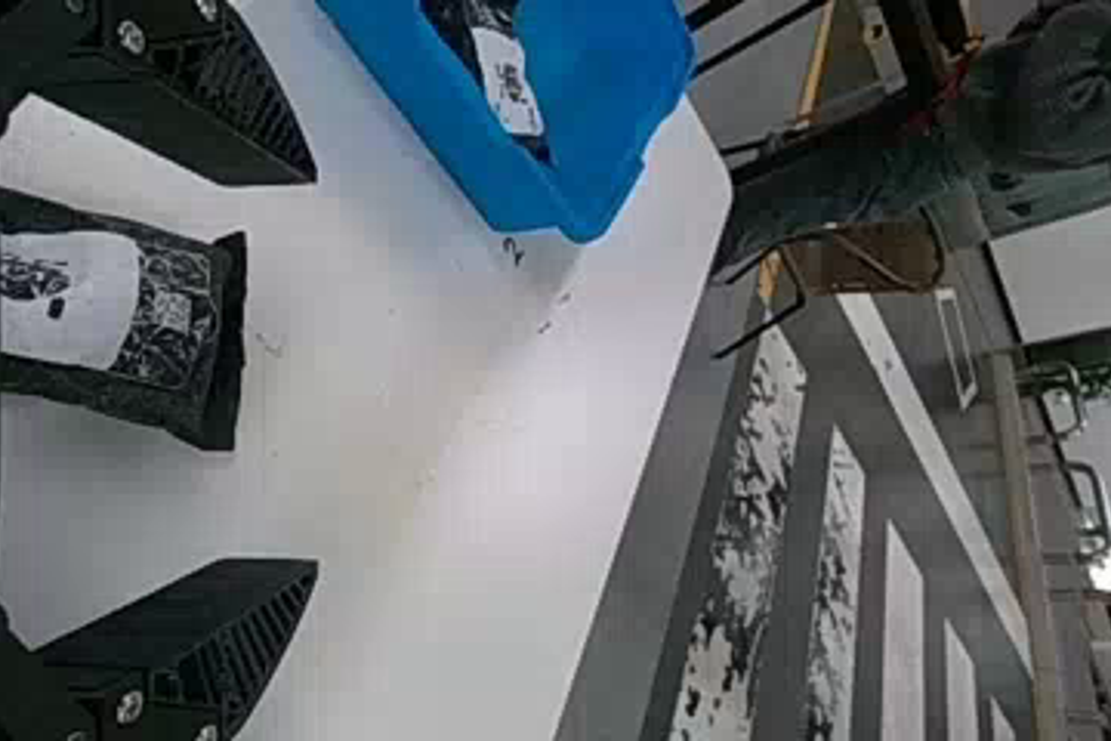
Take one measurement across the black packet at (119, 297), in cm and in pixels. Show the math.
Physical size ~ 7.1 cm
Edge pixels: (98, 411), (133, 223)
Size in the image = sqrt((133 - 98)**2 + (411 - 223)**2) = 191 px
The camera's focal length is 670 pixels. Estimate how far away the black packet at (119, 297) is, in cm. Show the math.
Distance = focal length * physical size / size in the image = 670 * 7.1 / 191 = 24.9 cm
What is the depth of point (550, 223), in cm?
41.4
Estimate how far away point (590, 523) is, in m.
0.462
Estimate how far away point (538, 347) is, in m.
0.461
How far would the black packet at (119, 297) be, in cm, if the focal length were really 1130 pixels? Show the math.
Distance = focal length * physical size / size in the image = 1130 * 7.1 / 191 = 42.0 cm
